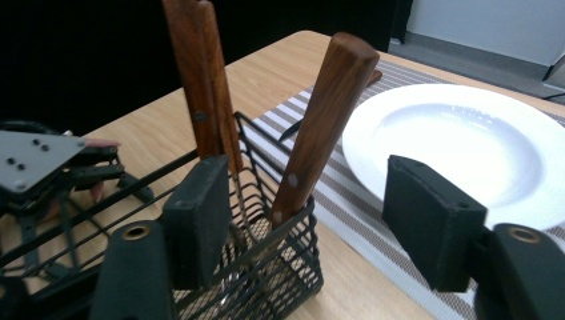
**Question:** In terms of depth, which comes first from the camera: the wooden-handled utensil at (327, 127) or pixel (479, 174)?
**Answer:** The wooden-handled utensil at (327, 127)

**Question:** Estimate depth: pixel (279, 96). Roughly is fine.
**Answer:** 44 cm

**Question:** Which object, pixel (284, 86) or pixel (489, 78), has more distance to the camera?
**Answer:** Pixel (489, 78)

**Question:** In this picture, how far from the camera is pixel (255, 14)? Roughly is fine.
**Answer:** 130 cm

